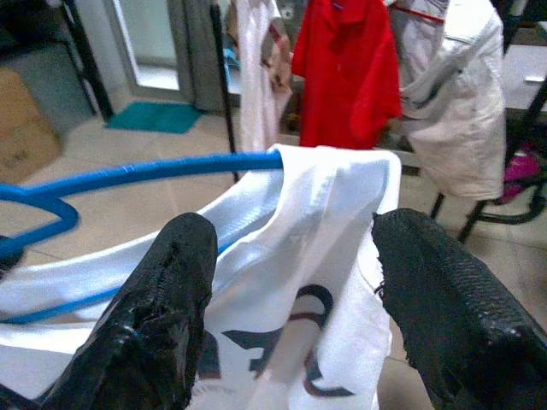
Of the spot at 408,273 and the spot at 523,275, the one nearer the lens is the spot at 408,273.
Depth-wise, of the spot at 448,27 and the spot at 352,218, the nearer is the spot at 352,218.
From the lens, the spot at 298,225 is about 0.152 m away.
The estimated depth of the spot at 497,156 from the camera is 0.699 m.
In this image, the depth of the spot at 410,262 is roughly 0.080 m.
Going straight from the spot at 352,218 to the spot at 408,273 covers 0.076 m.
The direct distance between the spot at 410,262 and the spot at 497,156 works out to 0.758 m.
